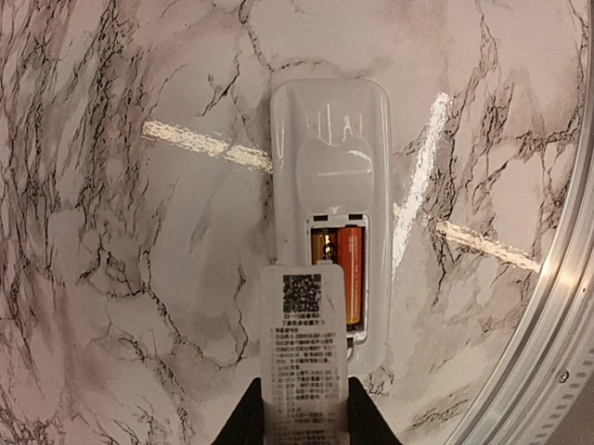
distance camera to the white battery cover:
79mm
